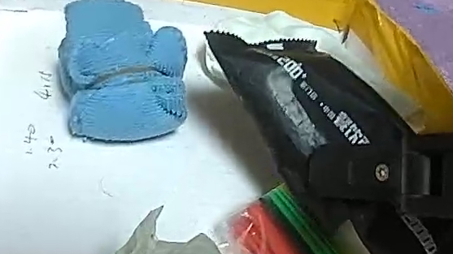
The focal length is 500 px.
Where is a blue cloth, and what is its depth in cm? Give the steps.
Position in the image: (120, 70)
Opposite edges: (59, 69), (184, 68)
Span in pixels = sqrt((184 - 59)^2 + (69 - 68)^2) = 125 px
Real span ≈ 5.0 cm
Depth = focal length * real span / span in pixels = 500 * 5.0 / 125 = 20.0 cm
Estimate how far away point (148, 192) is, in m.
0.196
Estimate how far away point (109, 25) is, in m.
0.193
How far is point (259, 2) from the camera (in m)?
0.286
